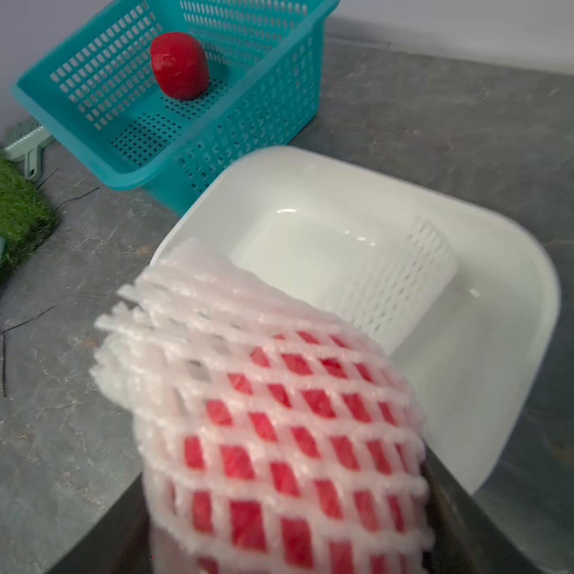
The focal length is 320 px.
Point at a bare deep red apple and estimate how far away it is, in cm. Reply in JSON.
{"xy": [178, 54], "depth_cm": 40.0}
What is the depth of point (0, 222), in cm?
40.6
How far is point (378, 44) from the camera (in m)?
0.418
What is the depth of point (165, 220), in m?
0.362
